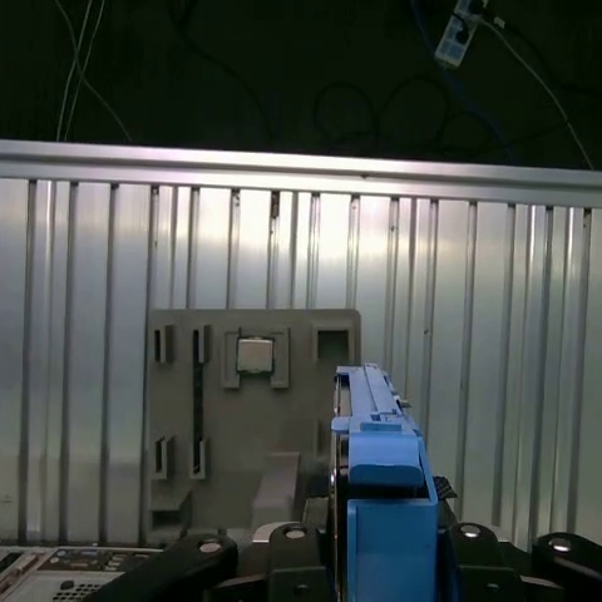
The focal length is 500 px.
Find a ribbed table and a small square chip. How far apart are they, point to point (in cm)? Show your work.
Ribbed table: at (507, 376), depth ≈ 50.7 cm
Small square chip: at (258, 356), depth ≈ 47.5 cm
Gap in the image plane ≈ 24.9 cm
Depth gap = 50.7 − 47.5 = 3.2 cm
Total distance = √(gap in the image plane² + depth gap²) = √(24.9² + 3.2²) = 25.1 cm
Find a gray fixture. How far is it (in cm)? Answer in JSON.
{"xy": [212, 439], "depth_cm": 48.7}
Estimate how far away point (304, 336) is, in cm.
48.9
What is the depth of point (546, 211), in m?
0.510
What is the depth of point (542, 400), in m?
0.510
